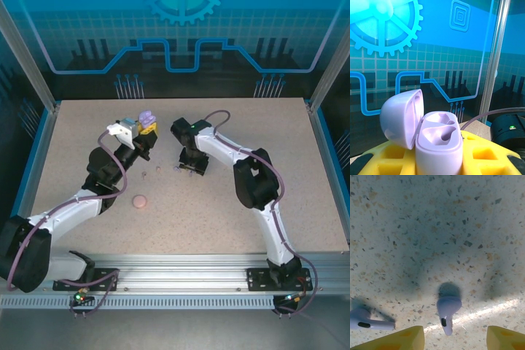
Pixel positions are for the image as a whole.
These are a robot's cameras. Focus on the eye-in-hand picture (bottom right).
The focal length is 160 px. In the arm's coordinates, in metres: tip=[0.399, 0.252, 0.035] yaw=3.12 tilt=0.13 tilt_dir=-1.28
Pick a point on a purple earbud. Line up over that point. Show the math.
Purple earbud: at (448, 307)
Going straight down, the gripper lands at: (456, 313)
Offset right in the picture ≈ -0.004 m
Offset up in the picture ≈ 0.012 m
Picture right, in the arm's axes = (cos(yaw), sin(yaw)) = (cos(3.12), sin(3.12)) = (-1.000, 0.022)
Picture up, in the arm's axes = (-sin(yaw), cos(yaw)) = (-0.022, -1.000)
Move = offset right × picture right + offset up × picture up = -0.004 × (-1.000, 0.022) + 0.012 × (-0.022, -1.000) = (0.004, -0.012) m
New position = tip + move = (0.399, 0.252) + (0.004, -0.012) = (0.403, 0.240) m
Length of the move = √(0.004² + (-0.012)²) = 0.013 m
Lined up already (within 0.02 m)? 0.013 < 0.02, so yes
